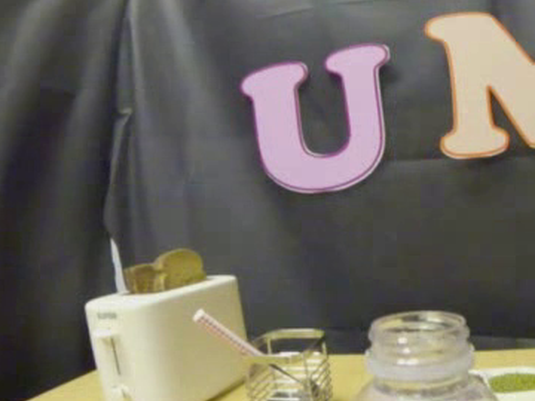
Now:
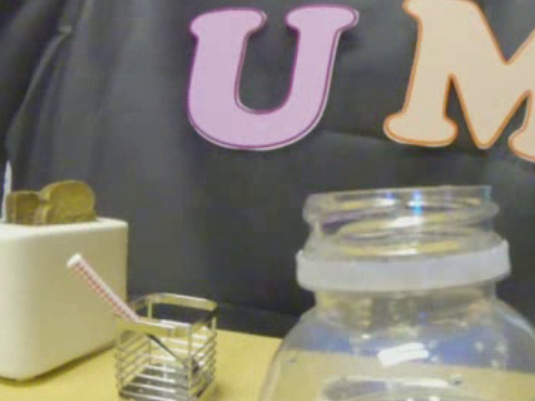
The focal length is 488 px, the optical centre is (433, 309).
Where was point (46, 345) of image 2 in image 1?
[187, 388]
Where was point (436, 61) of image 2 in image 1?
[471, 76]
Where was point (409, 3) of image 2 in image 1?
[430, 27]
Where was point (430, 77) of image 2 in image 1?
[470, 93]
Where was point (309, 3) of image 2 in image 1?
[341, 46]
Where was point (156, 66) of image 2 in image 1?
[222, 128]
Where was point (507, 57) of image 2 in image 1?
[534, 57]
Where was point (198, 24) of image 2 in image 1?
[248, 85]
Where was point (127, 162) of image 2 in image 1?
[221, 219]
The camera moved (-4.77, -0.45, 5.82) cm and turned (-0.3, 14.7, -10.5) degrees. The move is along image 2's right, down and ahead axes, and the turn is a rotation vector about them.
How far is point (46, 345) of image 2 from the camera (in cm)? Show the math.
In image 1: (187, 388)
Lens distortion: too large to triangulate
Depth by eye ~ 37.6 cm
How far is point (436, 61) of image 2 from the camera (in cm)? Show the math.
In image 1: (471, 76)
Lens distortion: too large to triangulate
Depth by eye ~ 68.0 cm
